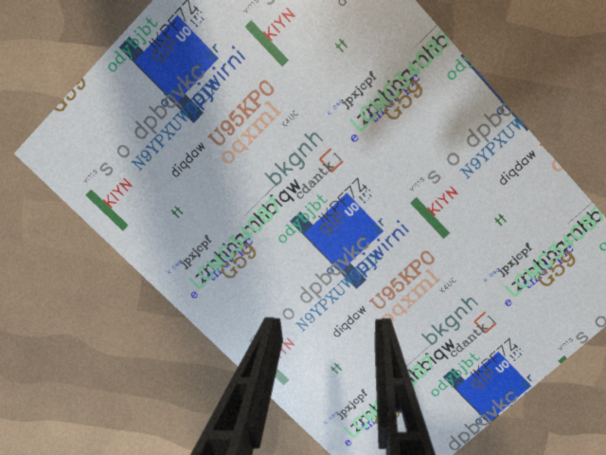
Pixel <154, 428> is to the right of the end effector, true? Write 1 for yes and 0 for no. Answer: 0
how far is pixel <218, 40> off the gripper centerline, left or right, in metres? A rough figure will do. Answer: left: 0.06 metres
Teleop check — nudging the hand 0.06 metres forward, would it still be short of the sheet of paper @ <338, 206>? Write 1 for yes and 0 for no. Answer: 1
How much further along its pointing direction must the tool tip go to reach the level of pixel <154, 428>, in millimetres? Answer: approx. 39 millimetres
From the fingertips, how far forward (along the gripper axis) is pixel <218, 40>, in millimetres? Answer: approx. 128 millimetres
